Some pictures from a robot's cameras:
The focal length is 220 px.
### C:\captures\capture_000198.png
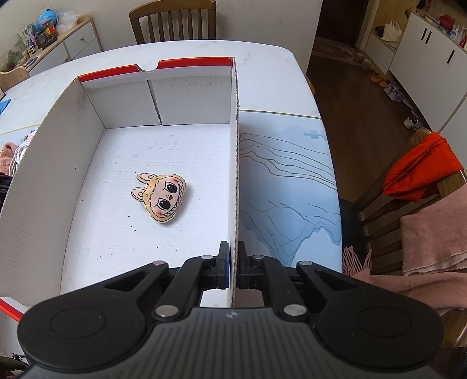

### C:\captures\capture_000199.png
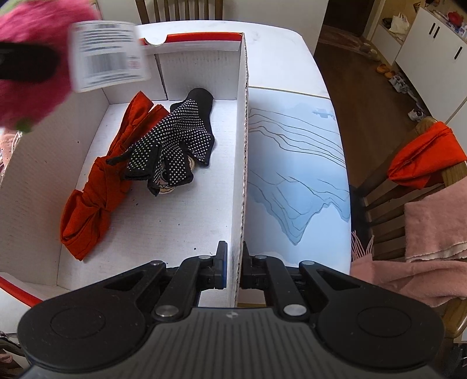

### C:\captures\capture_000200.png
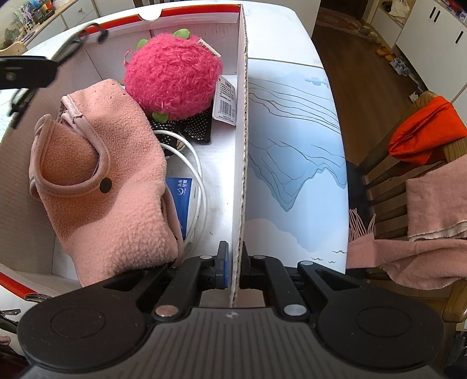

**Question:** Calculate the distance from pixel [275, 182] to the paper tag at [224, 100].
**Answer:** Close to 8.8 cm.

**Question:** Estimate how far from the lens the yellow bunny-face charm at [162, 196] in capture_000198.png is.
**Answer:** Maybe 19.5 cm.

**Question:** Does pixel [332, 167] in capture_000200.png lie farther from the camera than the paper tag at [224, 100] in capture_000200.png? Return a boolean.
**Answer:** true

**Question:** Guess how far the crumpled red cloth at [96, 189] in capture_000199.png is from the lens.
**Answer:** 18.1 cm, roughly.

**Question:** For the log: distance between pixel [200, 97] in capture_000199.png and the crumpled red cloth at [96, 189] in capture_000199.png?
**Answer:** 15.8 cm or so.

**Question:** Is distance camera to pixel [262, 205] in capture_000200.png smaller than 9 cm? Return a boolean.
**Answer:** false

